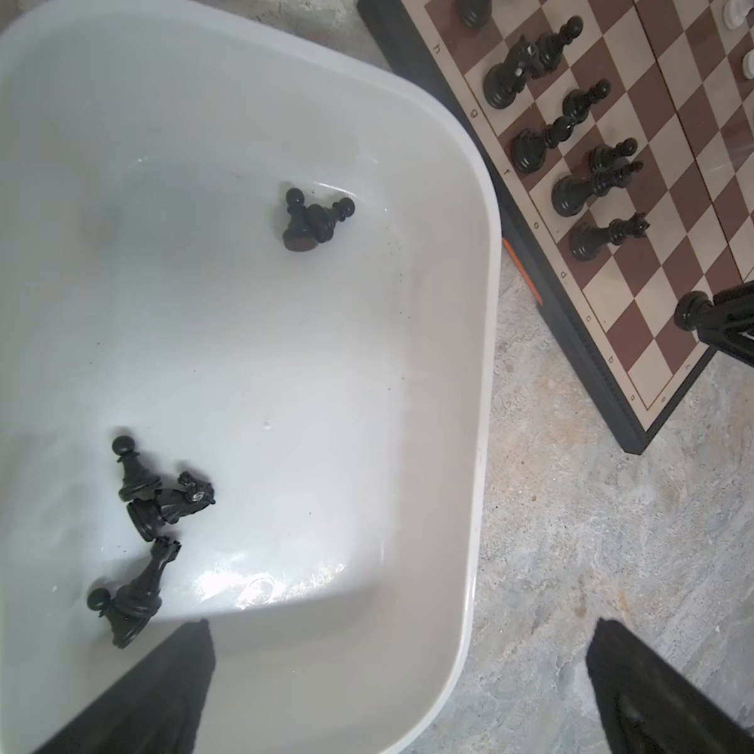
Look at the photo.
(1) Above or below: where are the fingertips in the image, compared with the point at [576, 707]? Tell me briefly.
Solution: In the image, the fingertips are above the point at [576, 707].
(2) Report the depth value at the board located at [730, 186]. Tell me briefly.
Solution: Close to 29.5 cm.
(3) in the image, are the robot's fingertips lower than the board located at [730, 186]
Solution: Yes.
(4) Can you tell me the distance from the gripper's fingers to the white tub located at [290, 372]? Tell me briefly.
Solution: Something like 13.7 cm.
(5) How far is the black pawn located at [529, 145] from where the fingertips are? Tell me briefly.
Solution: 22.5 cm from the fingertips.
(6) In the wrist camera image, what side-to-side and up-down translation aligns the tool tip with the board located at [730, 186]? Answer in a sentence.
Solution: Go 23.5 cm to the right and 8.2 cm up.
